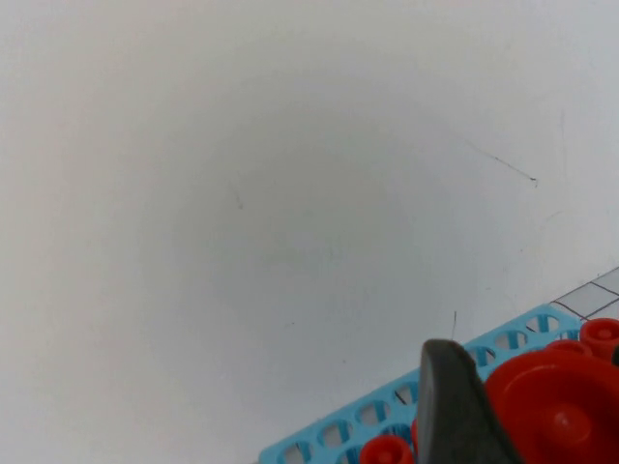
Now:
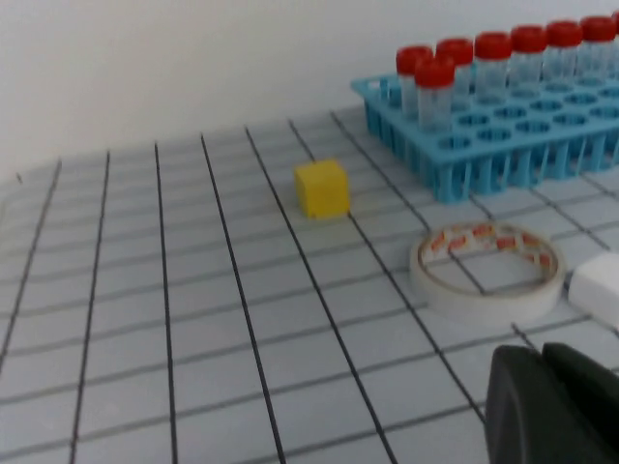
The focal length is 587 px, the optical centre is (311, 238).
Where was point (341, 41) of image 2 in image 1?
[246, 381]
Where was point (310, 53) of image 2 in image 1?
[209, 406]
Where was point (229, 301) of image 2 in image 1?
out of view
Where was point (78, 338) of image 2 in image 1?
out of view
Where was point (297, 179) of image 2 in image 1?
out of view
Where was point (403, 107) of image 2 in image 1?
out of view
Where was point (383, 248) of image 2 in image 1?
out of view
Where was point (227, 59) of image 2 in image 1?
[100, 443]
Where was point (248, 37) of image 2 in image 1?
[122, 412]
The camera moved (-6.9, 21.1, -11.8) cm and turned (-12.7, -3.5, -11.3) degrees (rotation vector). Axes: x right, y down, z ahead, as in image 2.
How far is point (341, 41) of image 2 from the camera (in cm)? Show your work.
In image 1: (246, 381)
Lens distortion: small
With the camera's turn undone = (246, 381) rotated by (12.7, 3.5, 11.3) degrees = (270, 237)
Parallax in y = 237 - 41 = 196 px
Pixels from centre = 237 - 238 = -1 px
Depth = (focal length * move down - pixels from centre * move ahead) / parallax = (587 * 21.1 - (-1) * (-11.8)) / 196 = (12385.7 - 11.8) / 196 = 12373.9 / 196 = 63.1 cm
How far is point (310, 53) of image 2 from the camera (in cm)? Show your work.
In image 1: (209, 406)
Lens distortion: small
With the camera's turn undone = (209, 406) rotated by (12.7, 3.5, 11.3) degrees = (231, 253)
Parallax in y = 253 - 53 = 200 px
Pixels from centre = 253 - 238 = 15 px
Depth = (focal length * move down - pixels from centre * move ahead) / parallax = (587 * 21.1 - 15 * (-11.8)) / 200 = (12385.7 - (-177)) / 200 = 12562.7 / 200 = 62.8 cm
